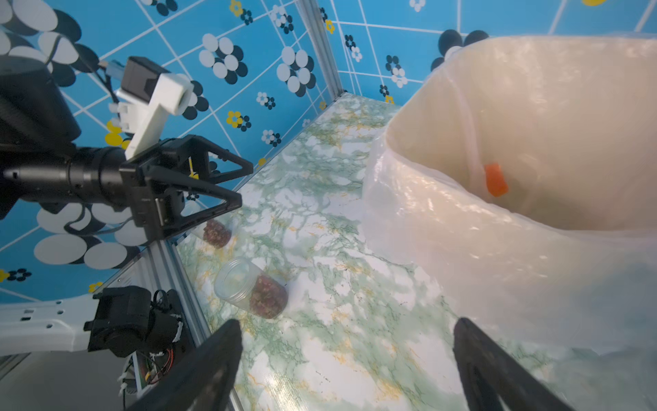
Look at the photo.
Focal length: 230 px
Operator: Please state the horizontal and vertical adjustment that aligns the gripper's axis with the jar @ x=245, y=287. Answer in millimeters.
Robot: Move the gripper 152 mm to the left and 183 mm down.
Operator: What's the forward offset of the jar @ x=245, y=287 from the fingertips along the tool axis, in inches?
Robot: About 7.8 in along the axis.
